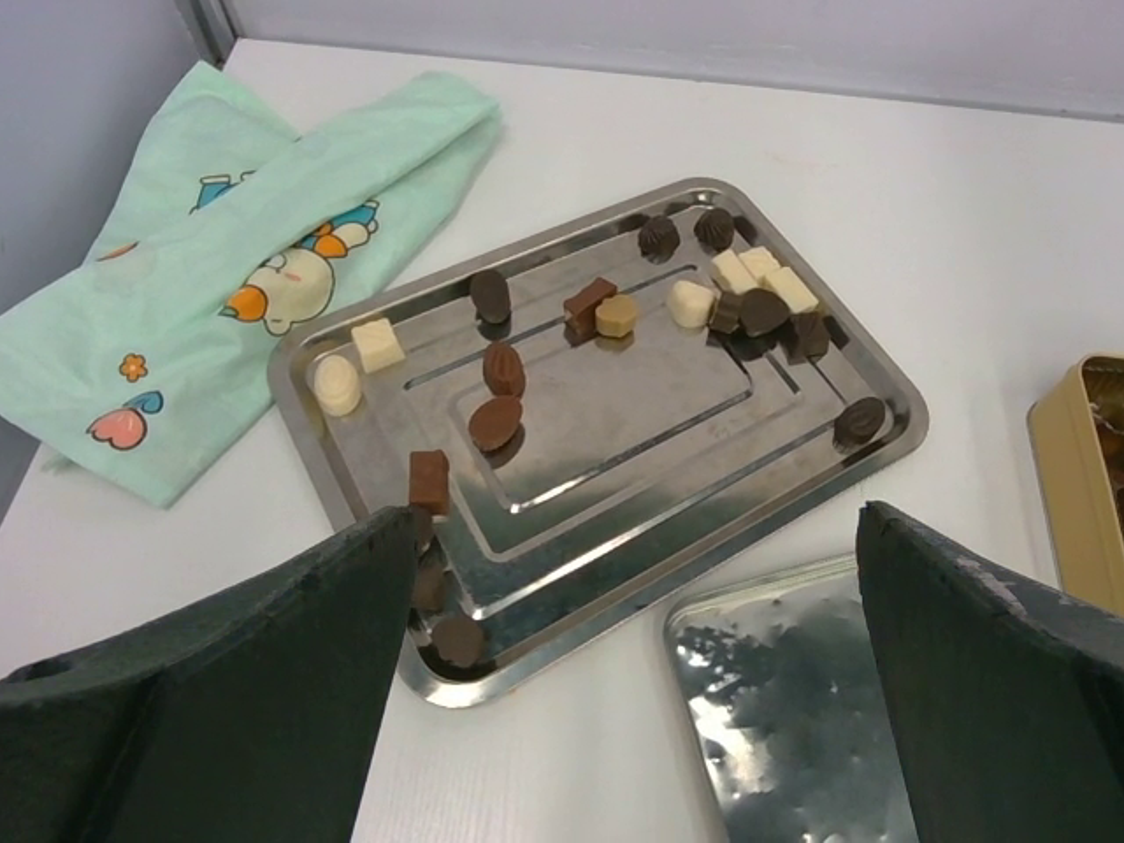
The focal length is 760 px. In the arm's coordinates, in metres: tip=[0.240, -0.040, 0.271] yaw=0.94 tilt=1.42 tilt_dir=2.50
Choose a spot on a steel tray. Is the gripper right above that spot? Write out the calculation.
Steel tray: at (677, 455)
Spot straight below the gripper: (600, 733)
Offset right in the image: about 0.042 m
Offset up in the image: about 0.156 m
Image right, in the arm's axes = (cos(yaw), sin(yaw)) = (cos(0.94), sin(0.94)) = (0.590, 0.808)
Image up, in the arm's axes = (-sin(yaw), cos(yaw)) = (-0.808, 0.590)
Move = offset right * image right + offset up * image up = 0.042 * (0.590, 0.808) + 0.156 * (-0.808, 0.590) = (-0.101, 0.126) m
Goal = tip + move = (0.240, -0.040) + (-0.101, 0.126) = (0.139, 0.086) m
Distance to move = sqrt((-0.101)^2 + 0.126^2) = 0.161 m
Lined up (within 0.02 m)? 0.161 >= 0.02, so no
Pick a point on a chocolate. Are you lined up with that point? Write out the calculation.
Chocolate: at (490, 285)
Spot straight below the gripper: (600, 733)
Offset right in the image: about -0.077 m
Offset up in the image: about 0.267 m
Image right, in the arm's axes = (cos(yaw), sin(yaw)) = (cos(0.94), sin(0.94)) = (0.590, 0.808)
Image up, in the arm's axes = (-sin(yaw), cos(yaw)) = (-0.808, 0.590)
Move = offset right * image right + offset up * image up = -0.077 * (0.590, 0.808) + 0.267 * (-0.808, 0.590) = (-0.261, 0.095) m
Goal = tip + move = (0.240, -0.040) + (-0.261, 0.095) = (-0.021, 0.055) m
Distance to move = sqrt((-0.261)^2 + 0.095^2) = 0.278 m
Lined up (within 0.02 m)? 0.278 >= 0.02, so no
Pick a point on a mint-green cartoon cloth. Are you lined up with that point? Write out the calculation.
Mint-green cartoon cloth: at (118, 364)
Spot straight below the gripper: (600, 733)
Offset right in the image: about -0.278 m
Offset up in the image: about 0.187 m
Image right, in the arm's axes = (cos(yaw), sin(yaw)) = (cos(0.94), sin(0.94)) = (0.590, 0.808)
Image up, in the arm's axes = (-sin(yaw), cos(yaw)) = (-0.808, 0.590)
Move = offset right * image right + offset up * image up = -0.278 * (0.590, 0.808) + 0.187 * (-0.808, 0.590) = (-0.315, -0.114) m
Goal = tip + move = (0.240, -0.040) + (-0.315, -0.114) = (-0.075, -0.154) m
Distance to move = sqrt((-0.315)^2 + (-0.114)^2) = 0.335 m
Lined up (within 0.02 m)? 0.335 >= 0.02, so no
